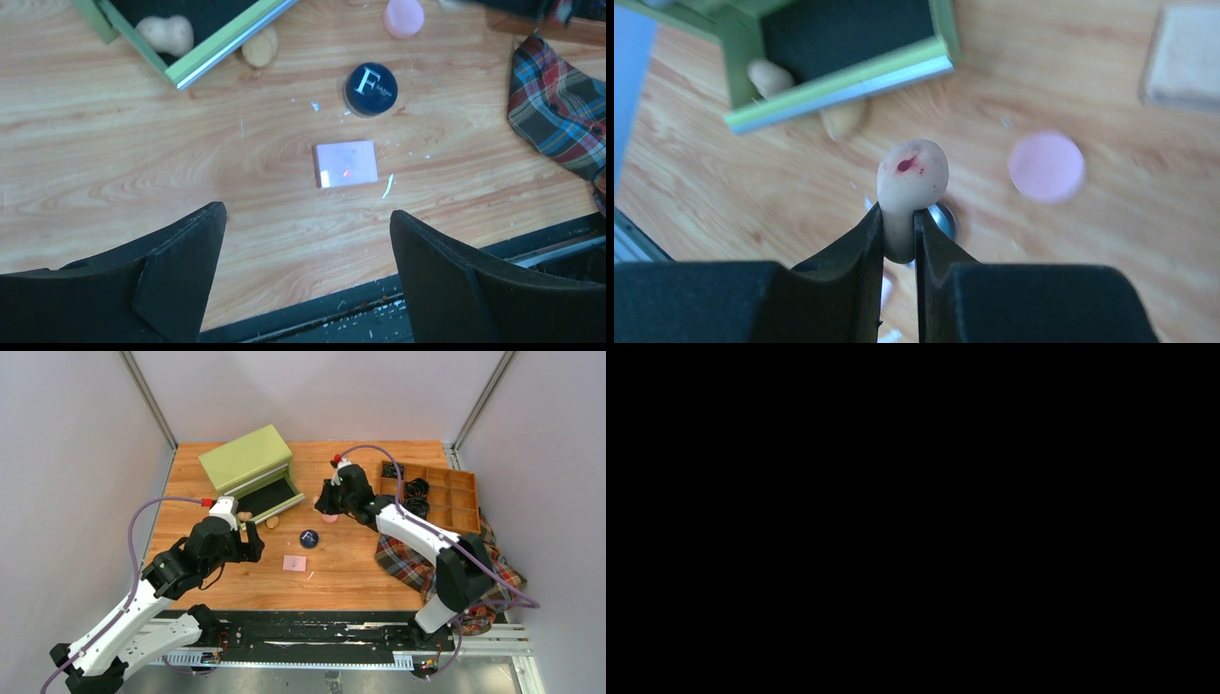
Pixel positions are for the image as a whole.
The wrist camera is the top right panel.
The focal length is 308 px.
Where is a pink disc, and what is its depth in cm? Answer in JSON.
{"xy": [1046, 166], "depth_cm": 23.7}
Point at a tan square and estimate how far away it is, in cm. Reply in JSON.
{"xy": [1186, 57], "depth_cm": 20.9}
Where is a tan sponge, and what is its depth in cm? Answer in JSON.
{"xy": [910, 171], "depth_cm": 12.7}
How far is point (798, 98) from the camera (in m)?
0.274
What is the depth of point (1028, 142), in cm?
24.3
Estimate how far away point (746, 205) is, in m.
0.398
